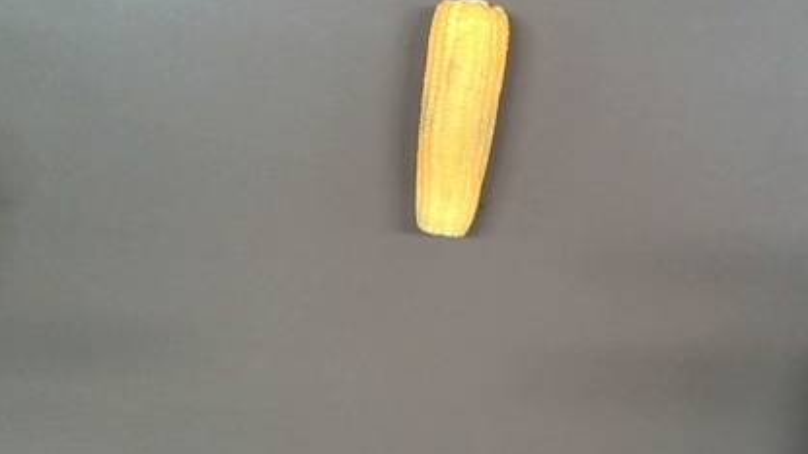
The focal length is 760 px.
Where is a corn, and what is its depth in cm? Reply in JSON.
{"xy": [468, 43], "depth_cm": 46.9}
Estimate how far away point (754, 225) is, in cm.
54.6
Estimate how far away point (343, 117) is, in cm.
52.0
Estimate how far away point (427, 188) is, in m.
0.497
